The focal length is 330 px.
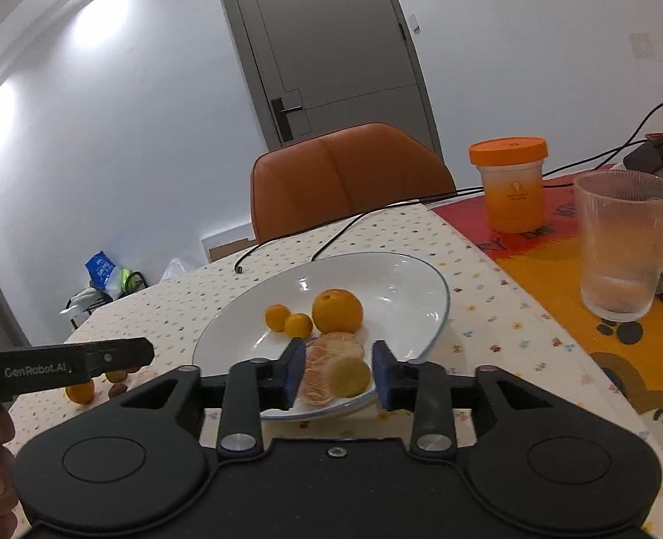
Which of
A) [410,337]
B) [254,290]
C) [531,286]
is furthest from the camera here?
[254,290]

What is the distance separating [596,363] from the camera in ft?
0.533

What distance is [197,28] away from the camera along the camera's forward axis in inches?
52.41

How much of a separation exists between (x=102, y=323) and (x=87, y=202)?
1.657 meters

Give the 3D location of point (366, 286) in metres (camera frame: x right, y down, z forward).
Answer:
(0.033, 0.016, 0.313)

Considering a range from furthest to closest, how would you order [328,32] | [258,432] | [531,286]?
[328,32] > [531,286] > [258,432]

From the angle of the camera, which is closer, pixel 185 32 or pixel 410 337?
pixel 410 337

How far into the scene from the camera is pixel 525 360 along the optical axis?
189mm

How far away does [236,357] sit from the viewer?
0.890ft

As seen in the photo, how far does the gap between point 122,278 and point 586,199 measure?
209.7cm

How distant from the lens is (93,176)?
1576mm

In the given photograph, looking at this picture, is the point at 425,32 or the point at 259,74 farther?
the point at 259,74

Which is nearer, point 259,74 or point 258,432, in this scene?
point 258,432

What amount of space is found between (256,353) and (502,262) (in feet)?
0.847

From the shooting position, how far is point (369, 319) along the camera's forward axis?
28.3 centimetres

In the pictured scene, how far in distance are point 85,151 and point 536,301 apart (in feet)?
7.258

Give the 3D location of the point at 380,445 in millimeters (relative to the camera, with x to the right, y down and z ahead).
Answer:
(9, 34, 57)

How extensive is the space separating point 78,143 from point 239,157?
108.1cm

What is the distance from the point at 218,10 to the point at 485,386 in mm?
1971

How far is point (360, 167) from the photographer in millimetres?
748

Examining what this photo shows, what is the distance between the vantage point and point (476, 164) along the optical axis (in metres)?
0.356

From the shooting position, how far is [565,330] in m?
0.201

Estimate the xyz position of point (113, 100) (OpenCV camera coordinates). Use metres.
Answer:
(-1.249, -0.957, 1.423)
